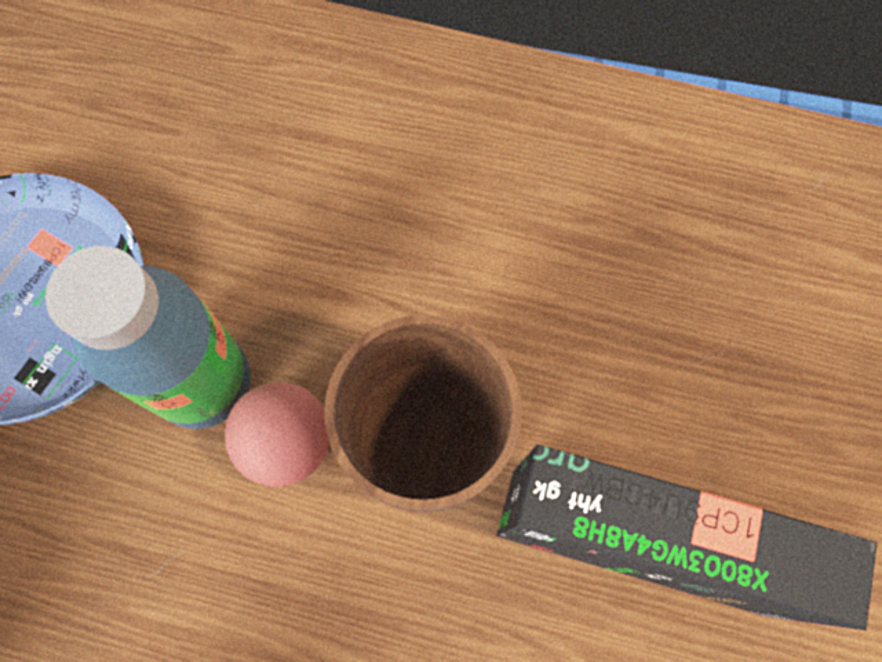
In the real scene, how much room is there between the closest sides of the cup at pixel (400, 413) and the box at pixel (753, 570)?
0.8 centimetres
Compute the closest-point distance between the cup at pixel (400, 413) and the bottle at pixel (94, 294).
5.1 centimetres
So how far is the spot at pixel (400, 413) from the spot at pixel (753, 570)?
15.4 centimetres
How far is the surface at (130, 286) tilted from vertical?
90 deg
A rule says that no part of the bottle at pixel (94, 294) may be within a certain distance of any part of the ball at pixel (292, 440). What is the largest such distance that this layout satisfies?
0.5 centimetres
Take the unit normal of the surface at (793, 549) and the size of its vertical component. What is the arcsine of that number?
90 deg
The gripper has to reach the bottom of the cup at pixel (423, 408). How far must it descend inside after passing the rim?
9.0 centimetres
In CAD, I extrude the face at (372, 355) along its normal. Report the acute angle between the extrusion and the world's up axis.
88 deg
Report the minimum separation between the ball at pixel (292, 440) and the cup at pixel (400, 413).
1.4 centimetres
